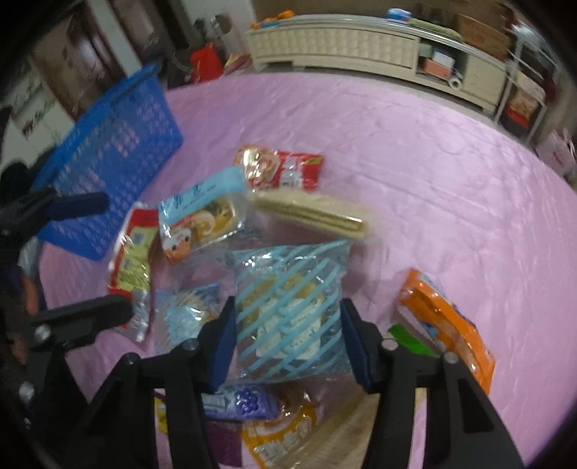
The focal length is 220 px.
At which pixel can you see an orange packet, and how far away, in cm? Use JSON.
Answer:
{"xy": [447, 325], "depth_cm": 9.9}

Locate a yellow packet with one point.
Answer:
[282, 437]

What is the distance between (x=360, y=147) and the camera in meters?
0.201

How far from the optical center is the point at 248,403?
0.300ft

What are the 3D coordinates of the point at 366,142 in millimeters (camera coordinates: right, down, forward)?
(81, -105, 203)

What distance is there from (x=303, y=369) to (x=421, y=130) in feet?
0.875

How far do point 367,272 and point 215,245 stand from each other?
4.14 inches

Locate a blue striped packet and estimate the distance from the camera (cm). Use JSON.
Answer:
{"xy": [289, 309], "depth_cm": 10.0}

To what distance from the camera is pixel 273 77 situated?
12.19 inches

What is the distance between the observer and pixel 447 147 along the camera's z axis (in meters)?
0.184

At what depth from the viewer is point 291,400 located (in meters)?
0.109

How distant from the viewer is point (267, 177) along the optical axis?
198 mm

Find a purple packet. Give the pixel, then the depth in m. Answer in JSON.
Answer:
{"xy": [241, 400], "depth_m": 0.093}

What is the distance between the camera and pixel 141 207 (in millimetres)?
191

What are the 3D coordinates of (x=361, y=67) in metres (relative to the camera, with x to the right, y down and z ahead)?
(0.446, -1.091, 0.984)

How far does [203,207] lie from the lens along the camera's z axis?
0.453ft

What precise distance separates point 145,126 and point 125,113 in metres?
0.035

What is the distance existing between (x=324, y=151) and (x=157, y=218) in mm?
173

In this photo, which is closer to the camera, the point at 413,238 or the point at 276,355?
the point at 276,355

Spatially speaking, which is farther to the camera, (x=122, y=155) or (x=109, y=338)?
(x=122, y=155)

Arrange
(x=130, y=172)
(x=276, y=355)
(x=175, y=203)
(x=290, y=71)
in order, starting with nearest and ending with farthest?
(x=276, y=355)
(x=175, y=203)
(x=130, y=172)
(x=290, y=71)
